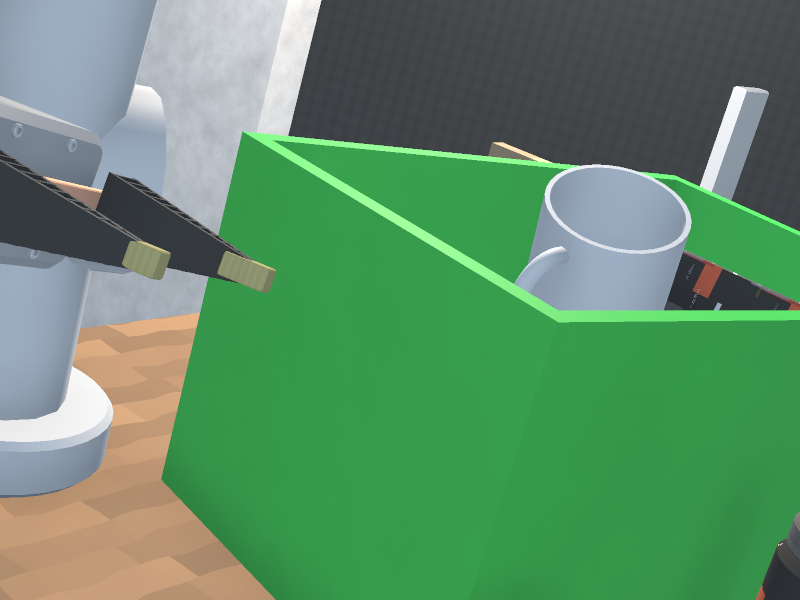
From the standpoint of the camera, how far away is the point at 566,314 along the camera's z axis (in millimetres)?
577

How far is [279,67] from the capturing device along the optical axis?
2397mm

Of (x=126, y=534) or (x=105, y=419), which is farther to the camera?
(x=105, y=419)

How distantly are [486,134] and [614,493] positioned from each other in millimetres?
3434

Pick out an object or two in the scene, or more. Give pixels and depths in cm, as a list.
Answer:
- mug (610, 221): 81.1 cm

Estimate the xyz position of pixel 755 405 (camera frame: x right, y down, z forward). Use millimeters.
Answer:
(181, 54, 685)

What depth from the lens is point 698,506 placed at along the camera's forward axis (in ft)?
2.268

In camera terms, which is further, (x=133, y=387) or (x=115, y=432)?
(x=133, y=387)

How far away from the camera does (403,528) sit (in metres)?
0.639

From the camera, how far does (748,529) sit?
732 millimetres

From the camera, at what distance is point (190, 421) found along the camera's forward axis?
786 millimetres

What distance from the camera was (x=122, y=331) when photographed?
101.5 centimetres

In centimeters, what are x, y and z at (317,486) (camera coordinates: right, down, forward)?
(-4.2, 9.6, 69.1)

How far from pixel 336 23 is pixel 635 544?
11.466 feet

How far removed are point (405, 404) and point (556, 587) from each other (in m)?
0.114

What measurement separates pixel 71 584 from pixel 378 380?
7.50 inches

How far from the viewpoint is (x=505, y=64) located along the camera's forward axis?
12.980 feet

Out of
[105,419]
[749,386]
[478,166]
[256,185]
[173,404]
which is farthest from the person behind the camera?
[173,404]
